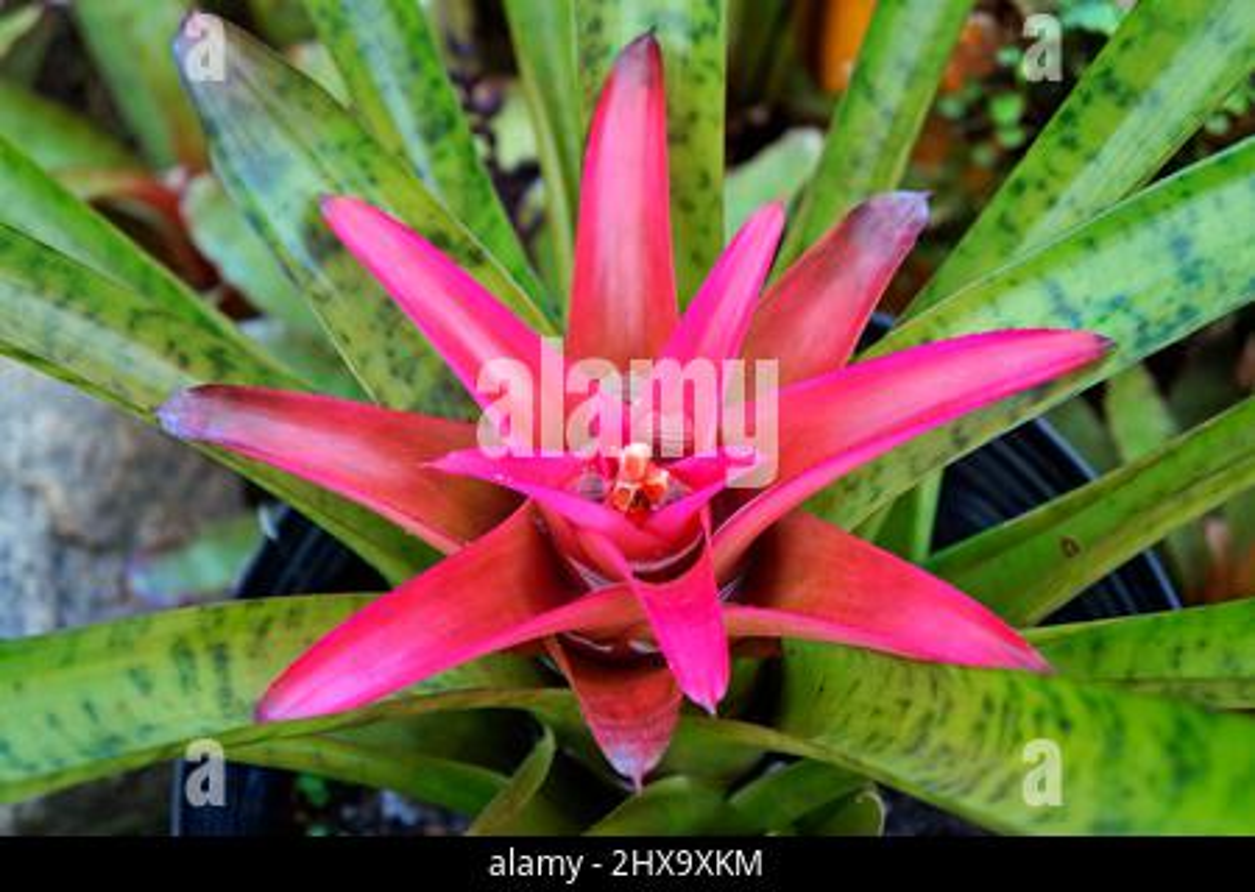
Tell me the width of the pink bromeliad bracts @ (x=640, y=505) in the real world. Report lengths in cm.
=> ~14.8 cm
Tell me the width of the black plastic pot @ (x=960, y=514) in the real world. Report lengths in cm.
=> ~16.4 cm
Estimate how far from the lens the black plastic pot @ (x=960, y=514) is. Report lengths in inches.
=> ~22.9 in
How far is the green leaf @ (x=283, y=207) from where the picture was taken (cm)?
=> ~42.4 cm
